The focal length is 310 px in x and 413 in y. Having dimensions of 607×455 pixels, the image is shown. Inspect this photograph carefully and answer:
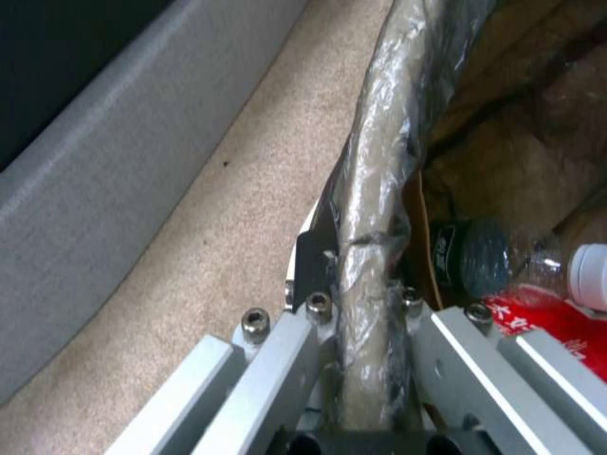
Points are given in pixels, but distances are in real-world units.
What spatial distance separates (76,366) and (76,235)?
0.477 feet

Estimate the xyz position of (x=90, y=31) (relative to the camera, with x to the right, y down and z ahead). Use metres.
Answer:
(-0.235, -0.165, 0.336)

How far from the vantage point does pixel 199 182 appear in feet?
1.652

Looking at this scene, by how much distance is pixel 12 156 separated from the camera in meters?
0.324

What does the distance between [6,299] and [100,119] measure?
18.6 cm

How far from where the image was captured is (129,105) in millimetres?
374

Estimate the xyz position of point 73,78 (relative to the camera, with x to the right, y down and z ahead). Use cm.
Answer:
(-25.7, -12.7, 34.0)

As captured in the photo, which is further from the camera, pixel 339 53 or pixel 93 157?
pixel 339 53

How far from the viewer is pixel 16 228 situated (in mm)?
323

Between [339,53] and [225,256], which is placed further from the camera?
[339,53]

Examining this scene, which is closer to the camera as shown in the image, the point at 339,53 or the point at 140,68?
the point at 140,68

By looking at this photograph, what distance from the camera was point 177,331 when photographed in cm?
40.2

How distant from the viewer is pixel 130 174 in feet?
1.325

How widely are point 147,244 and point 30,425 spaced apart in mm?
223

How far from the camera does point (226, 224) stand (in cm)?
46.1

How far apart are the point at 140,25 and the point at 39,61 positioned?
0.110 m

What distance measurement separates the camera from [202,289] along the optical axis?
42.2 cm

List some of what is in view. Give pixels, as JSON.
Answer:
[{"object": "red wrapper", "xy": [557, 328]}]
